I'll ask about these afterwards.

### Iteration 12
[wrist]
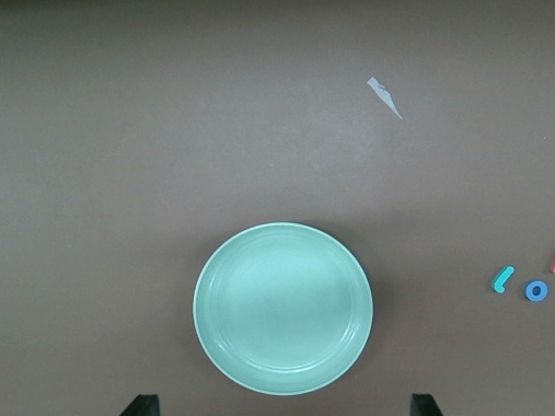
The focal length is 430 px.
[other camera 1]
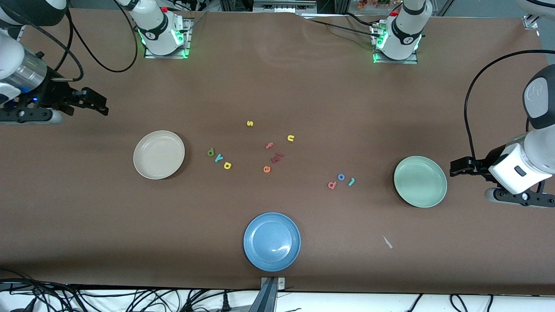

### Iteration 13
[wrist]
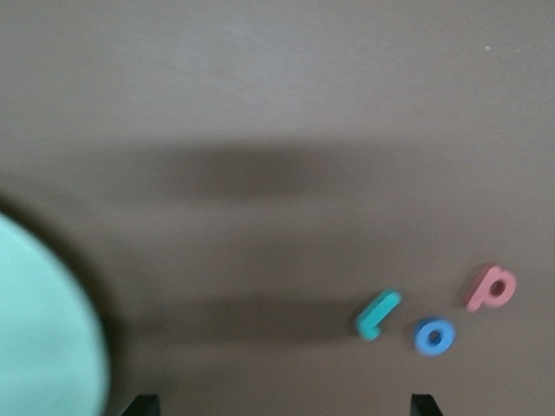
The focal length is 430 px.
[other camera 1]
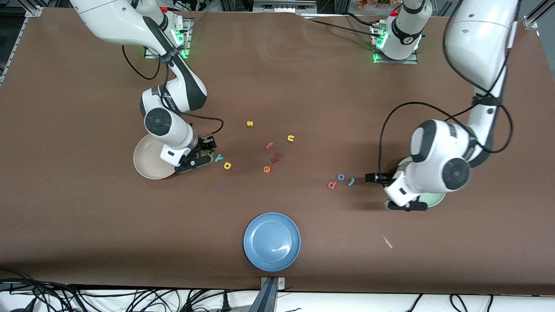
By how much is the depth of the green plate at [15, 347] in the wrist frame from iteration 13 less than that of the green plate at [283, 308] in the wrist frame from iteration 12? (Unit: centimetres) 25.4
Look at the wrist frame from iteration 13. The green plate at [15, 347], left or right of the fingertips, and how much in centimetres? 15.6 left
